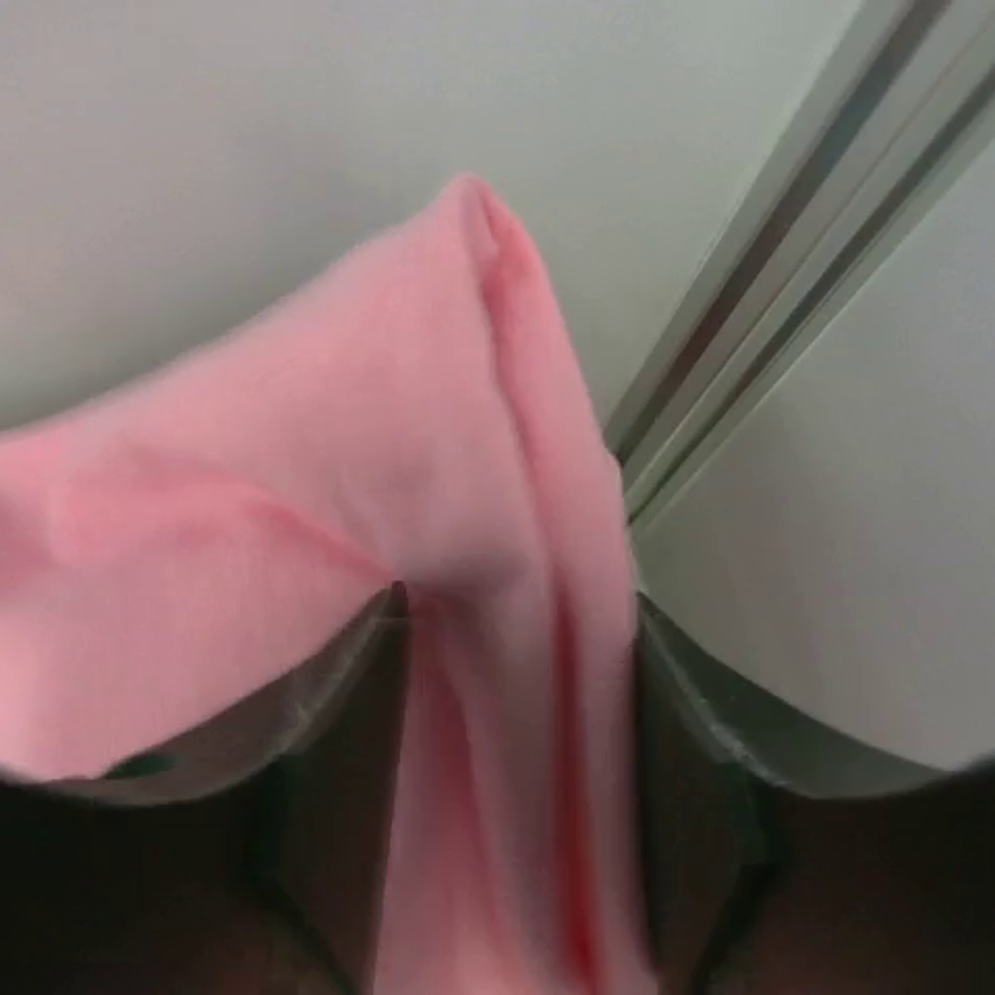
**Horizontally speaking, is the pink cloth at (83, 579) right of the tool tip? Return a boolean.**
False

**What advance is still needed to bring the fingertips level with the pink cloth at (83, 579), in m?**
0.015

